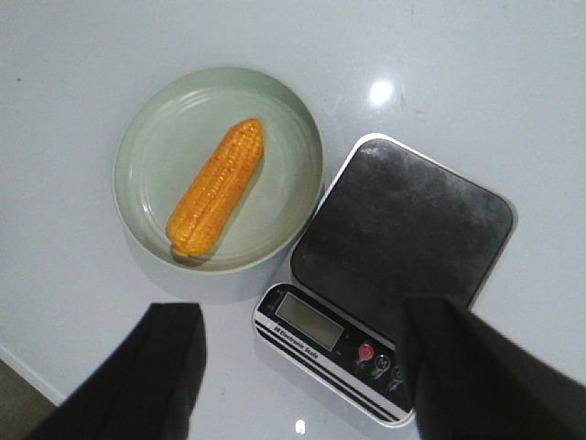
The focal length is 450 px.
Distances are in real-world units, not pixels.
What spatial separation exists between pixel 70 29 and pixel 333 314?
1.372 feet

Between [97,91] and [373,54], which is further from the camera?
[97,91]

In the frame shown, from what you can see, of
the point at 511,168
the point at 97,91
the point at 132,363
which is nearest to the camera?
the point at 132,363

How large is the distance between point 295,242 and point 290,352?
93 mm

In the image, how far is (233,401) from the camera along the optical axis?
382 mm

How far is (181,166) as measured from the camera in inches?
17.10

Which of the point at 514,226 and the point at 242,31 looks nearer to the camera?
the point at 514,226

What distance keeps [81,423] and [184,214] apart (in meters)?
0.31

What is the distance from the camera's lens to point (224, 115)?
1.442ft

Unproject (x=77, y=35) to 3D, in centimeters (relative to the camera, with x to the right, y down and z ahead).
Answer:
(-23.2, -19.0, 49.7)

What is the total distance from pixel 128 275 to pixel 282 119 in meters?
0.20

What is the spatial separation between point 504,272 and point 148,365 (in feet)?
1.16

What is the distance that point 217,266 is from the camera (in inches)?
15.41

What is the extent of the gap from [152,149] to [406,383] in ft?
1.26

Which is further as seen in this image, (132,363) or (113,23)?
(113,23)

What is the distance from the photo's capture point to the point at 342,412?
0.37 meters

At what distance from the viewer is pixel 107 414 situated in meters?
0.08

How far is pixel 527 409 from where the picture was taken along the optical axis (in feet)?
0.24

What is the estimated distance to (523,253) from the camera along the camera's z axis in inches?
14.98

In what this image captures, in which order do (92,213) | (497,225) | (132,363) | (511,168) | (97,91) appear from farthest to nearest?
(97,91), (92,213), (511,168), (497,225), (132,363)

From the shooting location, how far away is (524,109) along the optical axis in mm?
412

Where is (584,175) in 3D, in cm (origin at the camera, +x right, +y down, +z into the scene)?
(25.2, -2.9, 39.0)

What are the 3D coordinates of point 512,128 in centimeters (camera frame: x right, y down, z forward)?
(20.0, -7.2, 40.9)
